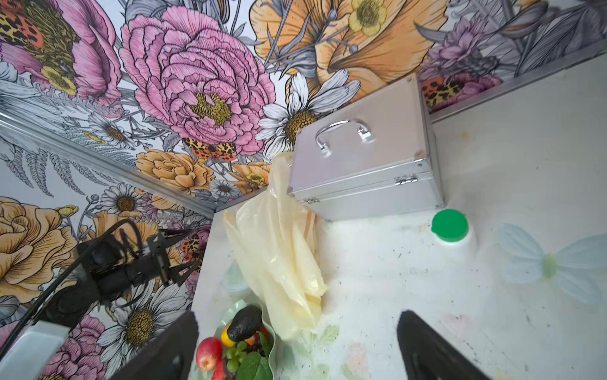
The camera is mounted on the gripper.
Q: If a lamp at the camera lit two equally pale objects, which would get less light, the dark avocado or the green cap at (450,223)?
A: The dark avocado.
Q: In the camera image, is it false that the dark avocado isn't on the green cap at (450,223)'s right?
A: No.
Q: Suppose the frame were flipped horizontally; would the dark avocado then be rightward of the green cap at (450,223)?
A: Yes.
Q: Were the two exactly the same model, which would appear bigger in this gripper's view, the dark avocado or the green cap at (450,223)?
A: The green cap.
Q: Which of the dark avocado or the green cap at (450,223) would a wiper moving downward from the image's top border reach sooner?
A: The green cap.
